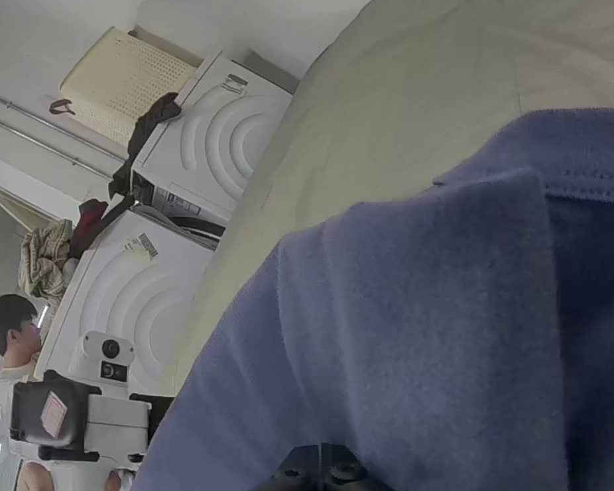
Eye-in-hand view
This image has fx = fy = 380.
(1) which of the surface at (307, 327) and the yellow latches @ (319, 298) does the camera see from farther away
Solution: yellow latches not found
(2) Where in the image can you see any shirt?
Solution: (472, 330)
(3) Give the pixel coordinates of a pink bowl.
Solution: can't see any pink bowl
